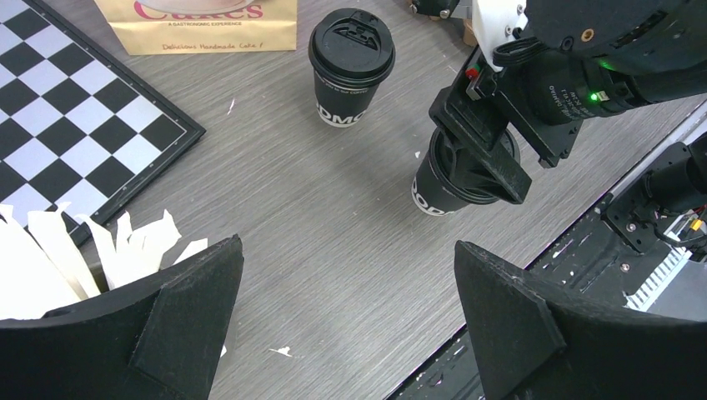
[request] From the camera, how far is the spot at pixel (657, 138)? [mm] Answer in a sentence.
[reply] In this image, the depth of the spot at pixel (657, 138) is roughly 537 mm.
[request] From the camera, how far is the spot at pixel (147, 112)? [mm] Answer in a sentence.
[reply] In this image, the depth of the spot at pixel (147, 112) is roughly 405 mm.
[request] From the camera, how far is the spot at pixel (271, 44)? [mm] Answer in a sentence.
[reply] In this image, the depth of the spot at pixel (271, 44) is roughly 468 mm.
[request] From the camera, how far is the spot at pixel (623, 108)? [mm] Answer in a sentence.
[reply] In this image, the depth of the spot at pixel (623, 108) is roughly 194 mm.
[request] From the camera, how far is the spot at pixel (335, 94)? [mm] Answer in a sentence.
[reply] In this image, the depth of the spot at pixel (335, 94) is roughly 380 mm.
[request] From the camera, how far is the spot at pixel (164, 370)? [mm] Answer in a sentence.
[reply] In this image, the depth of the spot at pixel (164, 370) is roughly 88 mm.
[request] Depth of the spot at pixel (617, 196) from the viewer? [mm] Answer in a sentence.
[reply] The distance from the camera to the spot at pixel (617, 196) is 487 mm.
[request] In three-dimensional space, how far apart are the spot at pixel (164, 370) and the spot at pixel (335, 94)? [mm] Answer in a sentence.
[reply] The direct distance between the spot at pixel (164, 370) and the spot at pixel (335, 94) works out to 332 mm.
